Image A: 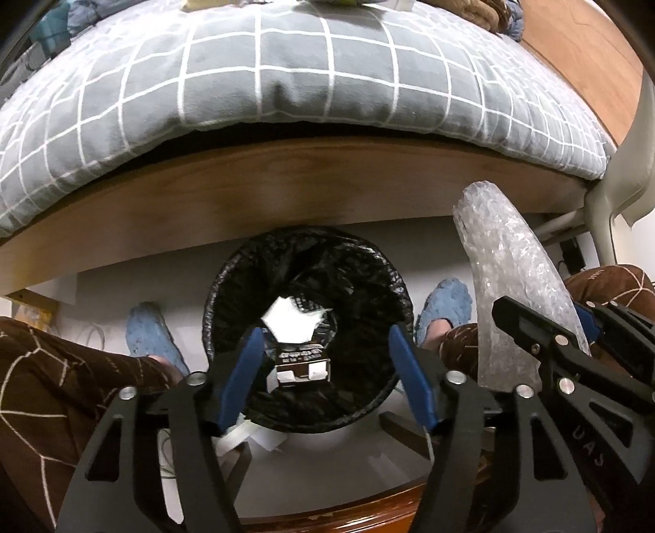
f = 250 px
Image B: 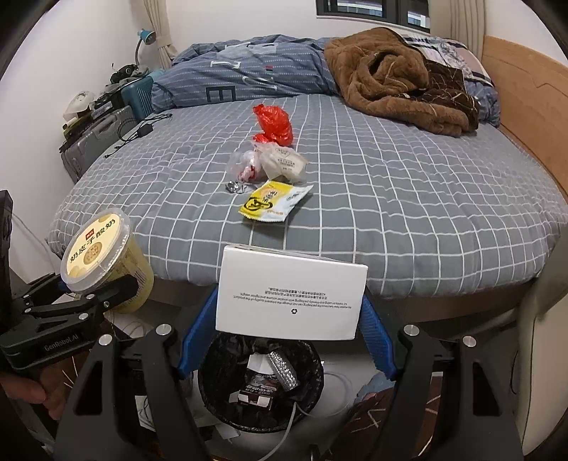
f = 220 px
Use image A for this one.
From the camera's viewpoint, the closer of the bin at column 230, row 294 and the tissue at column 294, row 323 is the bin.
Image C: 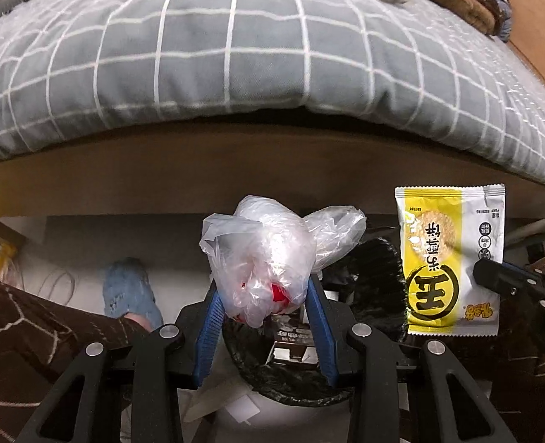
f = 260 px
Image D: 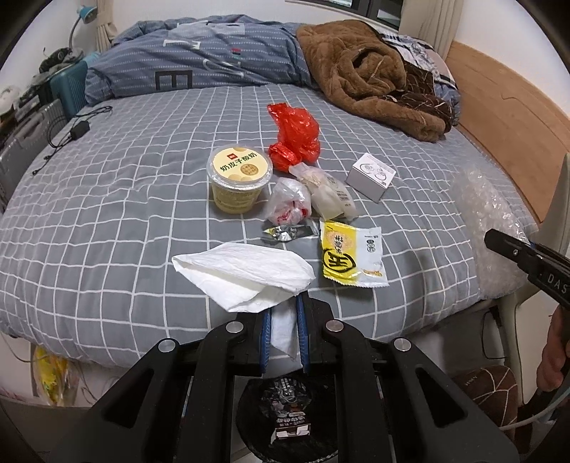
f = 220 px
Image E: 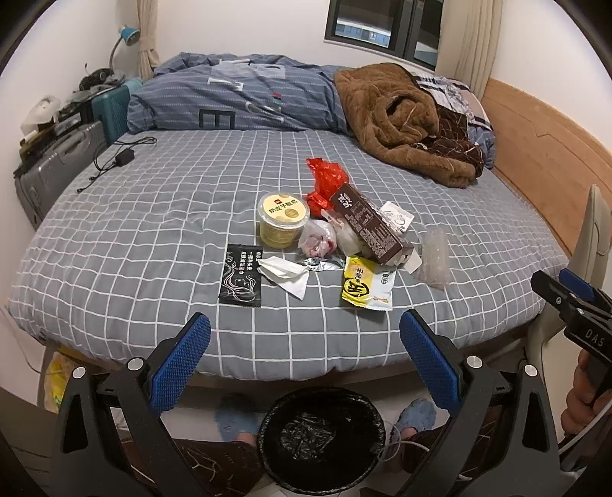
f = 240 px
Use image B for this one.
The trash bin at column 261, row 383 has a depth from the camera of 20.5 in.
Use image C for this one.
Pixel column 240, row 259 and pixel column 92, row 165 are 8.6 in apart.
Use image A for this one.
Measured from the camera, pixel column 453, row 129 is 7.0 in away.
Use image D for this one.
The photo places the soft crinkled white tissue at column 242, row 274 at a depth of 3.6 in.
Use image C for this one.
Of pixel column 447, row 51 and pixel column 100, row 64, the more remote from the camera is pixel column 447, row 51.
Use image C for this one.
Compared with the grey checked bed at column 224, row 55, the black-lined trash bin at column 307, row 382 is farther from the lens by 7.3 in.
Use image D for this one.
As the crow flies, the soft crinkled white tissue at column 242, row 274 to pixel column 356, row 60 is 35.8 in.
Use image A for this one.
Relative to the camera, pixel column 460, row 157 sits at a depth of 9.4 in.
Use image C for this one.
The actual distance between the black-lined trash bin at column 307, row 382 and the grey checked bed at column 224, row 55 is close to 15.6 in.
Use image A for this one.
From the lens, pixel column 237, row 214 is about 11.2 in away.
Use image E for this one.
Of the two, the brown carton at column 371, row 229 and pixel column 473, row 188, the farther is pixel column 473, row 188.
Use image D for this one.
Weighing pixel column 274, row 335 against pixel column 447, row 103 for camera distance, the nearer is pixel column 274, row 335.
